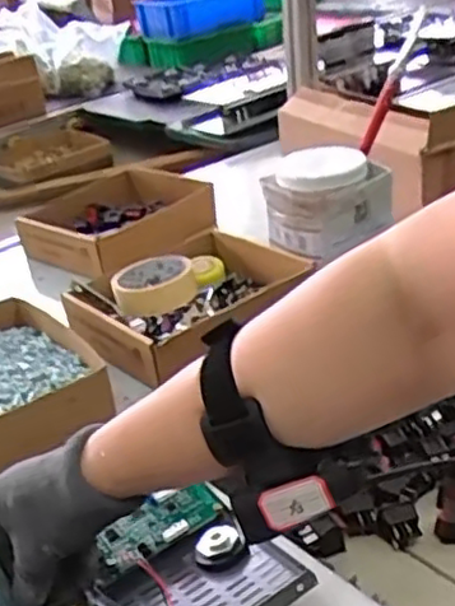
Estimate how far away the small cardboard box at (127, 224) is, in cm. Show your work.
Opposite edges: (29, 261), (209, 184)
Real size ≈ 26.6 cm
Size in the image = sqrt((209 - 29)^2 + (261 - 184)^2) = 196 px
Focal length ≈ 800 px
Depth = focal length * real size / size in the image = 800 * 26.6 / 196 = 108.6 cm
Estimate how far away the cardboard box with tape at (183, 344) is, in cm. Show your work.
Opposite edges: (106, 364), (269, 245)
Real size ≈ 21.7 cm
Size in the image = sqrt((269 - 106)^2 + (364 - 245)^2) = 202 px
Depth = focal length * real size / size in the image = 800 * 21.7 / 202 = 85.9 cm
